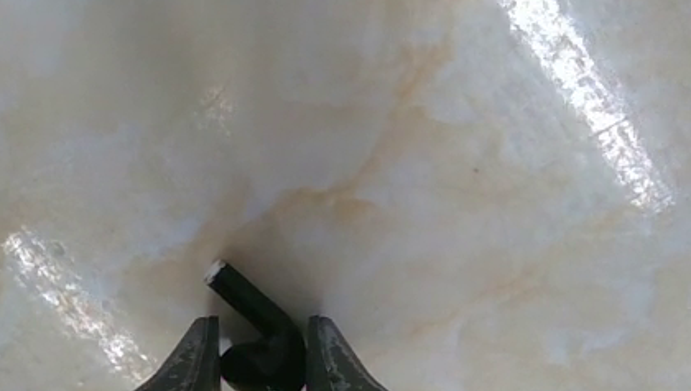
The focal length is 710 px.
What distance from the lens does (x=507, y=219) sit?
14.1 centimetres

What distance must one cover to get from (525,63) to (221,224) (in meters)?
0.065

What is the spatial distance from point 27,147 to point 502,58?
3.62 inches

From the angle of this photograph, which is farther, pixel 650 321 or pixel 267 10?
pixel 650 321

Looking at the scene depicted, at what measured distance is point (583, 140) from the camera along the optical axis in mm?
135

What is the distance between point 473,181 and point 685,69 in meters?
0.041

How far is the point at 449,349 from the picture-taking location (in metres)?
0.151

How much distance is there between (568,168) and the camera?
13.7 centimetres

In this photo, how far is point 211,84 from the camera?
0.132 m

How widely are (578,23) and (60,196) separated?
10.3cm

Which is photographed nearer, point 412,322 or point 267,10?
point 267,10

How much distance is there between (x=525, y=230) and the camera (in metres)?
0.141

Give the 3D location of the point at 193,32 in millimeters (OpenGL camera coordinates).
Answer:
(-28, 30, -129)

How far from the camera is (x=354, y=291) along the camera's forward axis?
0.147 m

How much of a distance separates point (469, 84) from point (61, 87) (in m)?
0.076

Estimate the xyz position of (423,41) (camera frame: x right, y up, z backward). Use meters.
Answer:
(0.013, 0.027, -0.129)

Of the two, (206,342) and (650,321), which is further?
(650,321)

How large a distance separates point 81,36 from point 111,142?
0.020m

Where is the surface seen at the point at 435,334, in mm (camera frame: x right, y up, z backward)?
(19, -29, -150)

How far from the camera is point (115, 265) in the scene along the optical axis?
0.145 m

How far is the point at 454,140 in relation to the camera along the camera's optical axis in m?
0.135
